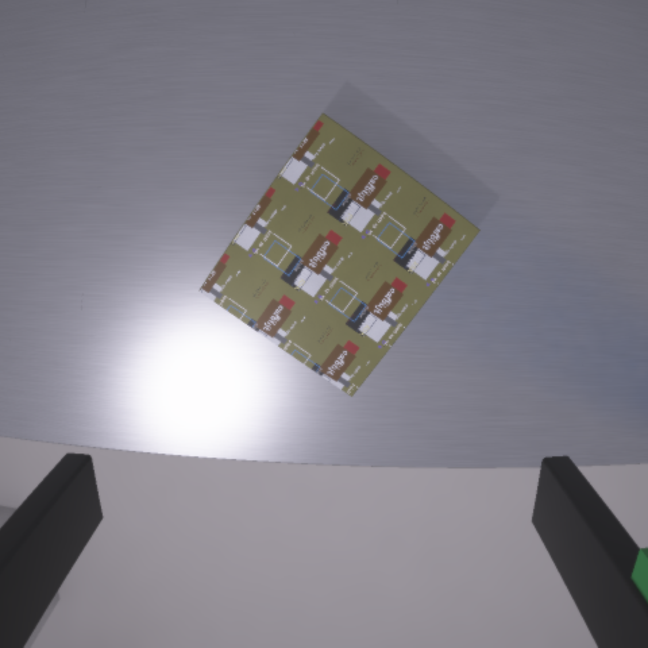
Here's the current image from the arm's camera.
- gripper line-up move for the box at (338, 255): Right by 0.01 m, then up by 0.02 m
- fingertips → the point at (605, 149): 0.38 m
- horizontal and vertical gripper correction for the point at (45, 91): Left by 0.22 m, then up by 0.15 m
